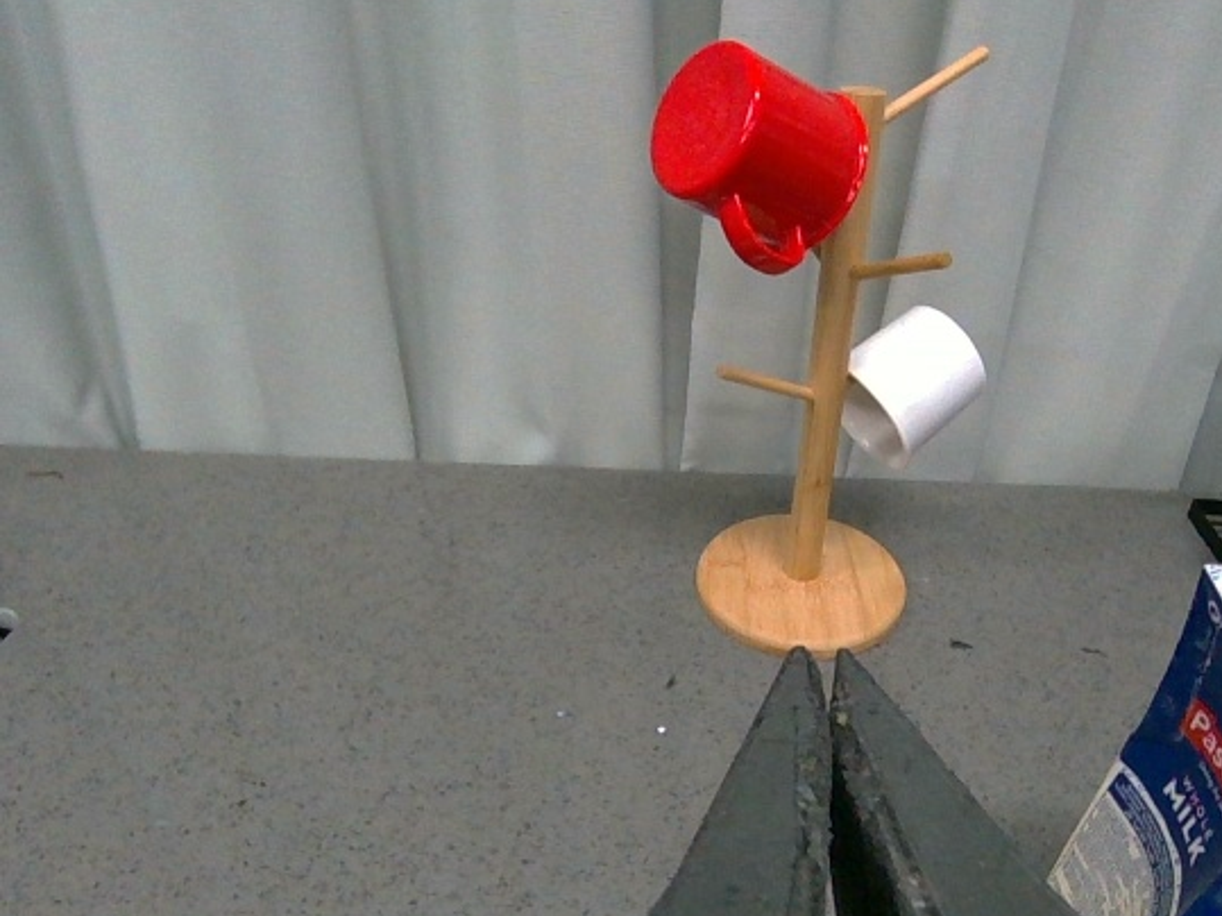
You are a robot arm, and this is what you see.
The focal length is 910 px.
1. Width across the red mug at column 758, row 148, please. (Unit: centimetres)
~9.4 cm
2. Which of the small white cup at column 914, row 379 and the red mug at column 758, row 148 is at the greater distance from the camera?
The small white cup
3. Estimate how far from the lens the wooden mug tree at column 801, row 570 is. (Unit: centimetres)
~56.0 cm
